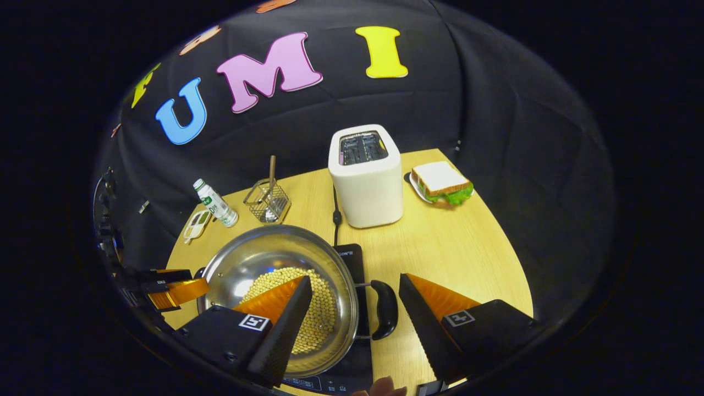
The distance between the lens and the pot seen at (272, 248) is 25.8 cm.
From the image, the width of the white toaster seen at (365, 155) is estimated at 10.8 cm.
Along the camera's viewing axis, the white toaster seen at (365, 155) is 29.7 cm out.
